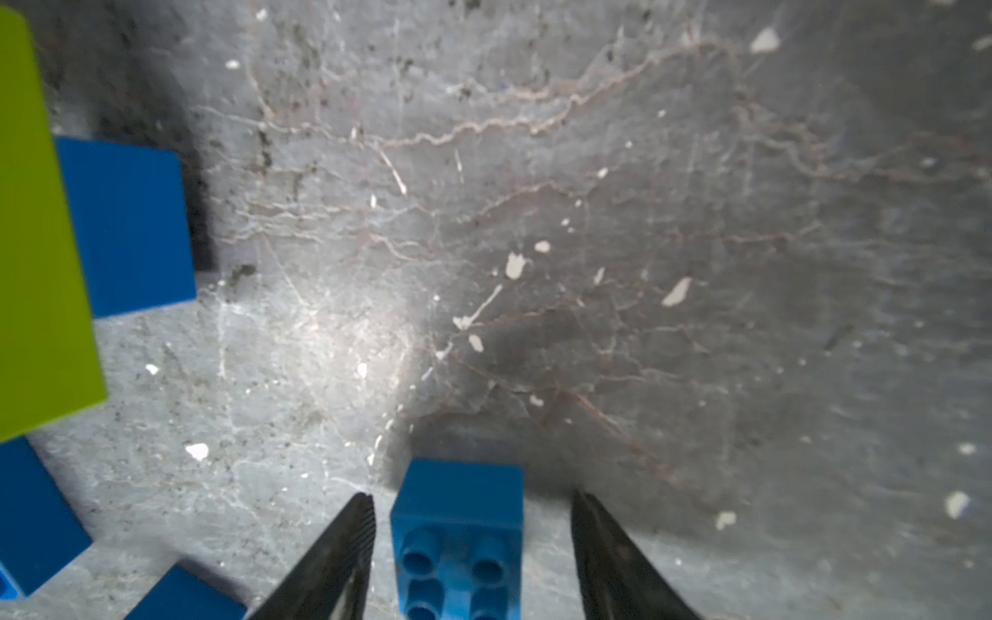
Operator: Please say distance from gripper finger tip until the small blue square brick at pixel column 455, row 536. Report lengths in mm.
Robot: ~14 millimeters.
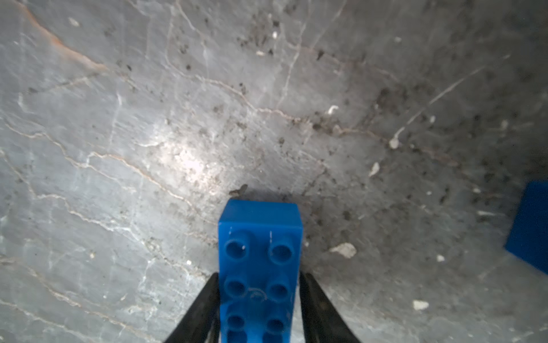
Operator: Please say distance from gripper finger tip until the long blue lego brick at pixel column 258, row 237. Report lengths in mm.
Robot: ~34 millimeters.
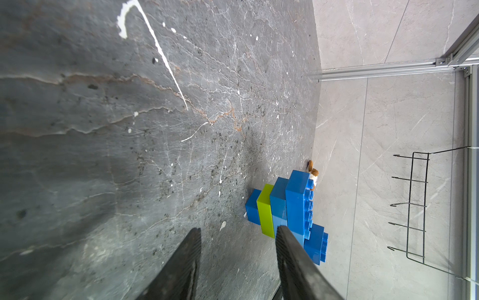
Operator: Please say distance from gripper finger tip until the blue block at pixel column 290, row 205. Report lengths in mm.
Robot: ~107 millimeters.
